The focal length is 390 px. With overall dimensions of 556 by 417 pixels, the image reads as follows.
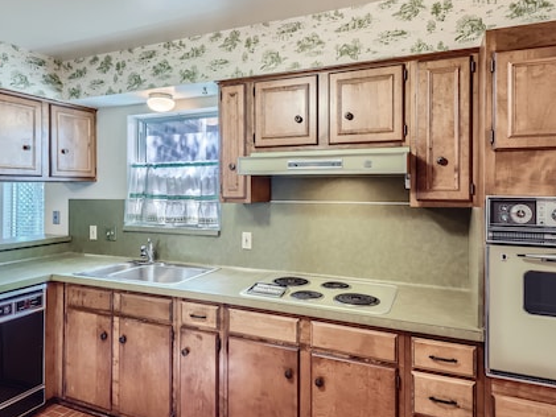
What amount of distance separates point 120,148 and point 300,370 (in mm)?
2286

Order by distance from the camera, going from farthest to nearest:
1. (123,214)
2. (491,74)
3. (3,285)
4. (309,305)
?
(123,214), (3,285), (309,305), (491,74)

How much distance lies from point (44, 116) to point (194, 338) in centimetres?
201

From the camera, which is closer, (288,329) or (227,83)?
(288,329)

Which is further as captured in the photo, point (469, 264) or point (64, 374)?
point (64, 374)

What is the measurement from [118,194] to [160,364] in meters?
1.50

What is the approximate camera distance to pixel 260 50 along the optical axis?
8.25 ft

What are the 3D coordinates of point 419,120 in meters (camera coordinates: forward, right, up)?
(1.98, 0.73, 0.45)

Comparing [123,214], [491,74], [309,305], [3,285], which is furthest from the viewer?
[123,214]

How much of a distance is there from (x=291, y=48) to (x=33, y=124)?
6.38 feet

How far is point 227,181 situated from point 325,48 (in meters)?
1.03

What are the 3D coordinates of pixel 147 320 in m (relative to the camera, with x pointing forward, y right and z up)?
(2.37, -0.79, -0.66)

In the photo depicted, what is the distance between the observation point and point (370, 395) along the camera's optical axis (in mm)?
1862

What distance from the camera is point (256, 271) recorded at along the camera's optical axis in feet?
8.93

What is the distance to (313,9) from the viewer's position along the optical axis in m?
2.30

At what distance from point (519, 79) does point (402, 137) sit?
608 millimetres

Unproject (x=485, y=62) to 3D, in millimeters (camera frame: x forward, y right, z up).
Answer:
(1596, 868, 613)

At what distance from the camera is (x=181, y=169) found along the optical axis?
9.80ft

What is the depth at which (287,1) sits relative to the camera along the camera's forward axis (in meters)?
2.18

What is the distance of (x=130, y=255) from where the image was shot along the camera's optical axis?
316cm

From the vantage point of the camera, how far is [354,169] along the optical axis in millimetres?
1923

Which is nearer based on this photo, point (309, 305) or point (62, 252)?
point (309, 305)

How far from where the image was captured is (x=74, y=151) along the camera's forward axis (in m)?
3.11
